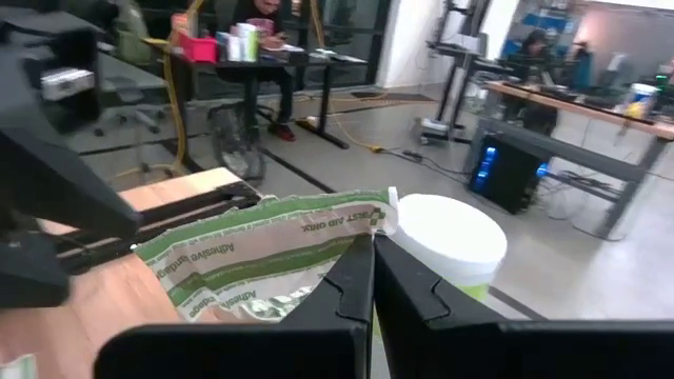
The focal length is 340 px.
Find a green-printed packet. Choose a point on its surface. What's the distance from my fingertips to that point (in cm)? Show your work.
Where the fingertips would meet: at (376, 247), depth ~ 10.9 cm
Green-printed packet: at (242, 262), depth ~ 11.0 cm
Forward = object depth - fingertip depth = 11.0 - 10.9 = 0.1 cm
Right of the fingertips ~ -4.3 cm
Down from the fingertips ~ 0.5 cm
Distance = sqrt(forward**2 + right**2 + down**2) = sqrt(0.1**2 + (-4.3)**2 + 0.5**2) = 4.3 cm
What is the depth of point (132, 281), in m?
0.462
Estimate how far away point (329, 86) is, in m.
3.174
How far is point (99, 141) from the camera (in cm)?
254.0
